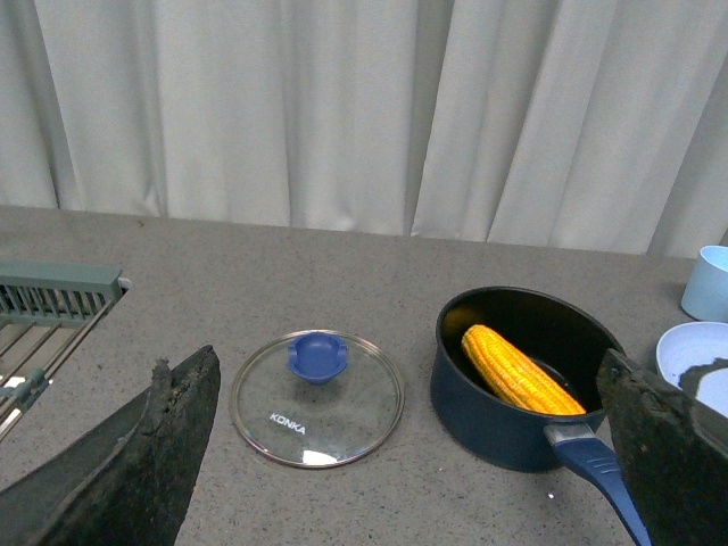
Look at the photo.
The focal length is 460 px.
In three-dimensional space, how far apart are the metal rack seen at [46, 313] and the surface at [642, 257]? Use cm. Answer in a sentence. A straight line from the metal rack seen at [46, 313] to the surface at [642, 257] would be 90.2 cm long.
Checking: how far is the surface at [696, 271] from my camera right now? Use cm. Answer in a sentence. The surface at [696, 271] has a depth from the camera of 59.4 cm.
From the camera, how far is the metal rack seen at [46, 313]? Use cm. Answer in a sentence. In this image, the depth of the metal rack seen at [46, 313] is roughly 62.7 cm.
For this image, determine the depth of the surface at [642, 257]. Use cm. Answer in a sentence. The distance from the camera to the surface at [642, 257] is 72.9 cm.
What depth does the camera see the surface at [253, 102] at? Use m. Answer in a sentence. Seen from the camera, the surface at [253, 102] lies at a depth of 0.633 m.
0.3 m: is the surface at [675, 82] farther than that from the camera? Yes.
